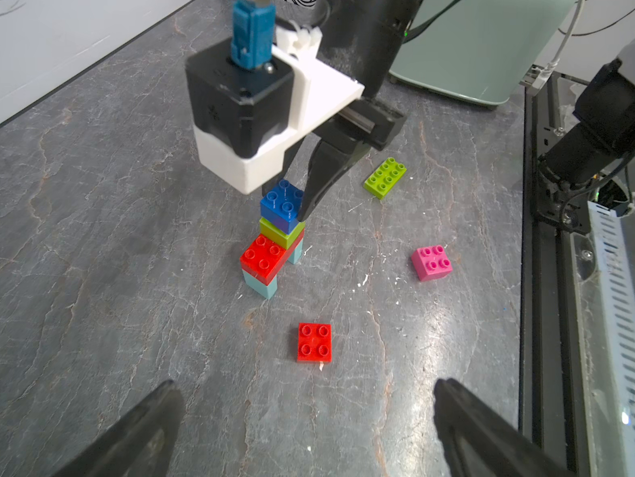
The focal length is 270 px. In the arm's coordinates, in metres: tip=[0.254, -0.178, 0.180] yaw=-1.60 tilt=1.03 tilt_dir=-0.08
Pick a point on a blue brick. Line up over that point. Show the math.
Blue brick: at (281, 203)
Where the gripper would land: (292, 406)
Offset right in the picture ~ -0.016 m
Offset up in the picture ~ 0.135 m
Picture right, in the arm's axes = (cos(yaw), sin(yaw)) = (cos(-1.60), sin(-1.60)) = (-0.029, -1.000)
Picture up, in the arm's axes = (-sin(yaw), cos(yaw)) = (1.000, -0.029)
Move = offset right * picture right + offset up * picture up = -0.016 * (-0.029, -1.000) + 0.135 * (1.000, -0.029) = (0.135, 0.012) m
Target = tip + move = (0.254, -0.178) + (0.135, 0.012) = (0.389, -0.166) m
Length of the move = sqrt(0.135**2 + 0.012**2) = 0.136 m
Lined up already (within 0.02 m)? 0.136 >= 0.02, so no
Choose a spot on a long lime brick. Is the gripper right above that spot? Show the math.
Long lime brick: at (391, 170)
Where the gripper would land: (292, 406)
Offset right in the picture ~ 0.133 m
Offset up in the picture ~ 0.269 m
Picture right, in the arm's axes = (cos(yaw), sin(yaw)) = (cos(-1.60), sin(-1.60)) = (-0.029, -1.000)
Picture up, in the arm's axes = (-sin(yaw), cos(yaw)) = (1.000, -0.029)
Move = offset right * picture right + offset up * picture up = 0.133 * (-0.029, -1.000) + 0.269 * (1.000, -0.029) = (0.265, -0.141) m
Target = tip + move = (0.254, -0.178) + (0.265, -0.141) = (0.519, -0.319) m
Length of the move = sqrt(0.265**2 + (-0.141)**2) = 0.300 m
Lined up (within 0.02 m)? 0.300 >= 0.02, so no
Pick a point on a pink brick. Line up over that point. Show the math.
Pink brick: at (432, 264)
Where the gripper would land: (292, 406)
Offset right in the picture ~ 0.152 m
Offset up in the picture ~ 0.128 m
Picture right, in the arm's axes = (cos(yaw), sin(yaw)) = (cos(-1.60), sin(-1.60)) = (-0.029, -1.000)
Picture up, in the arm's axes = (-sin(yaw), cos(yaw)) = (1.000, -0.029)
Move = offset right * picture right + offset up * picture up = 0.152 * (-0.029, -1.000) + 0.128 * (1.000, -0.029) = (0.124, -0.156) m
Target = tip + move = (0.254, -0.178) + (0.124, -0.156) = (0.378, -0.334) m
Length of the move = sqrt(0.124**2 + (-0.156)**2) = 0.199 m
Lined up already (within 0.02 m)? 0.199 >= 0.02, so no
